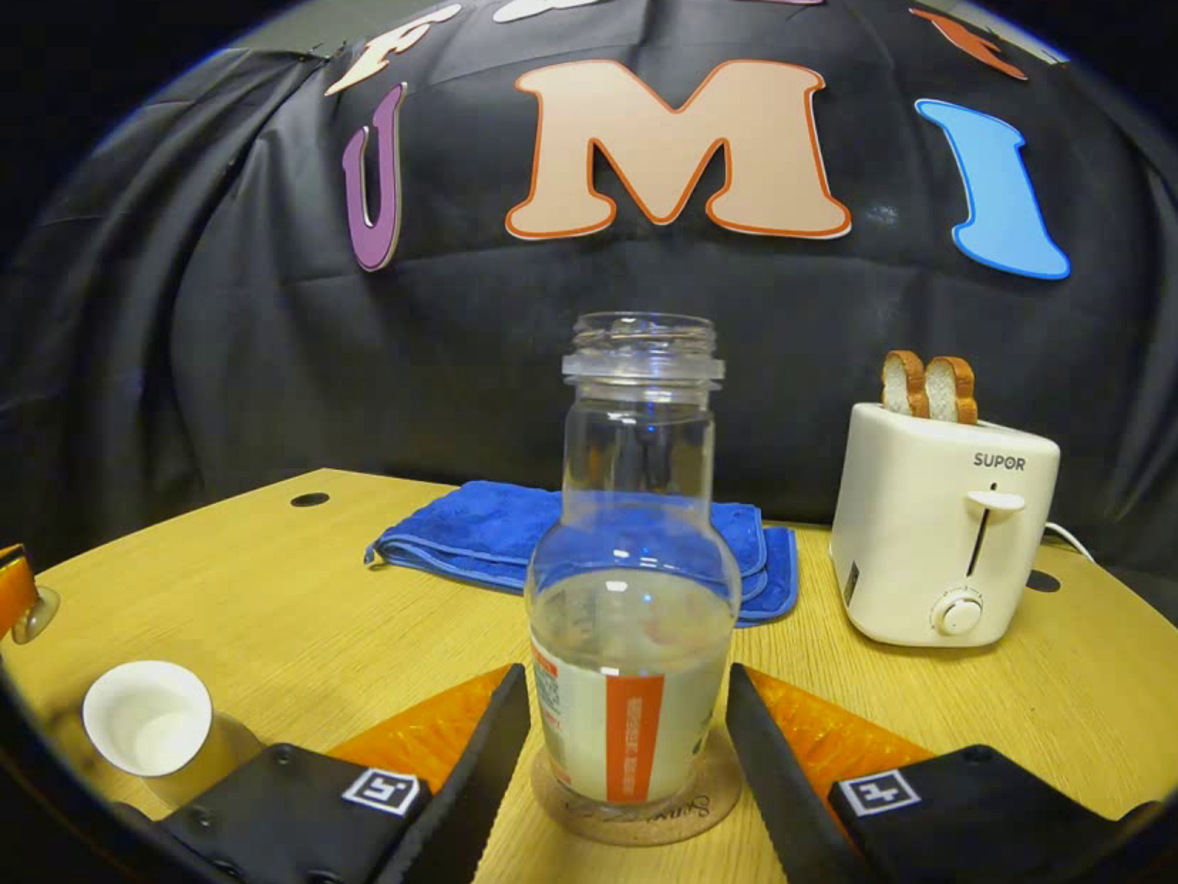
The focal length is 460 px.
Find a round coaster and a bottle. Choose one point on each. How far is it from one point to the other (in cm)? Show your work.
Round coaster: at (672, 822), depth ≈ 12.4 cm
Bottle: at (633, 570), depth ≈ 9.9 cm
Difference in the image plane ≈ 12.3 cm
Depth difference = 12.4 - 9.9 = 2.5 cm
Total distance = √(difference in the image plane² + depth difference²) = √(12.3² + 2.5²) = 12.6 cm
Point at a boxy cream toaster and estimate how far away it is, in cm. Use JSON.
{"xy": [943, 480], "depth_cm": 20.6}
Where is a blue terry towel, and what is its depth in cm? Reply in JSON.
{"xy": [470, 537], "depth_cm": 36.8}
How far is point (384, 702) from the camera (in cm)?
18.5
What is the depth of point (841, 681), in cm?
22.0
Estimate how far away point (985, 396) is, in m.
0.35
